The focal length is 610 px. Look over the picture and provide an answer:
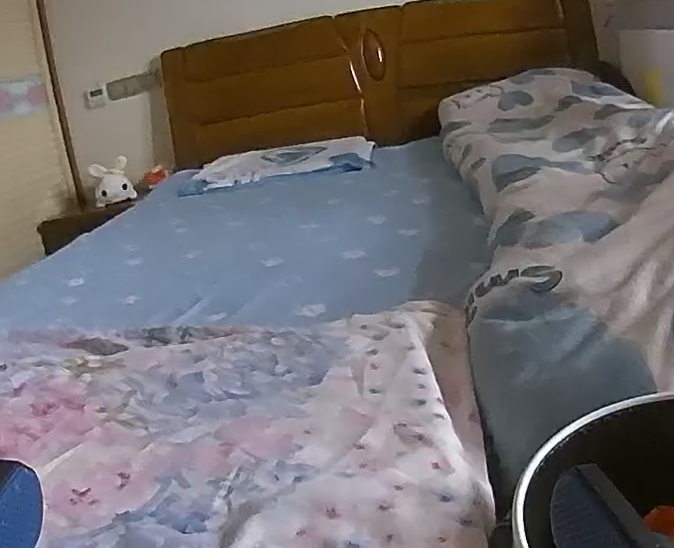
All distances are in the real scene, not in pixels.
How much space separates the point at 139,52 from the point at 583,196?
2.220 metres

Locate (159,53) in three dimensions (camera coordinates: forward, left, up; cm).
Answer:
(247.0, 75.8, 96.6)

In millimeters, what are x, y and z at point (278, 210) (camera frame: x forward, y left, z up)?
(1558, 147, 162)

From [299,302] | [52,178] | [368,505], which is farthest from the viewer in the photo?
[52,178]

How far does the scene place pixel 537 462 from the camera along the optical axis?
0.291 metres

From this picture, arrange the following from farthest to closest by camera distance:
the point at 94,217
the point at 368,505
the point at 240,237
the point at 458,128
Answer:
the point at 94,217
the point at 458,128
the point at 240,237
the point at 368,505

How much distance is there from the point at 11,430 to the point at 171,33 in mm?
2348

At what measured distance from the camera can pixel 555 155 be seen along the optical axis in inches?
47.40

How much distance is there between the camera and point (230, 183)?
6.632 feet

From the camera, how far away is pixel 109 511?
1.094ft

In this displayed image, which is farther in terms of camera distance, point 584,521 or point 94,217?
point 94,217

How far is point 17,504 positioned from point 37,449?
37.6cm

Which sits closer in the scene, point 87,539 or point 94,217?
point 87,539

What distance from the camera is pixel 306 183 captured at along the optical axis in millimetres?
1849

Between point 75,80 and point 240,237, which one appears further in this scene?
point 75,80

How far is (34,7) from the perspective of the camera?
243.4 cm

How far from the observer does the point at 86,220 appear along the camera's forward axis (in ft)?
7.615

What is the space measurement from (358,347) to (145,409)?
0.180 metres

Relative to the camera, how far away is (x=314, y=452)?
14.57 inches

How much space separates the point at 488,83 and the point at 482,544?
2.224m

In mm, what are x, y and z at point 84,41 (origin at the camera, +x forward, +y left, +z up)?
(2500, 1142, 1079)

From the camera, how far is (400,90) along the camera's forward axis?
7.577ft

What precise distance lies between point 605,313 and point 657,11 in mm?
1595
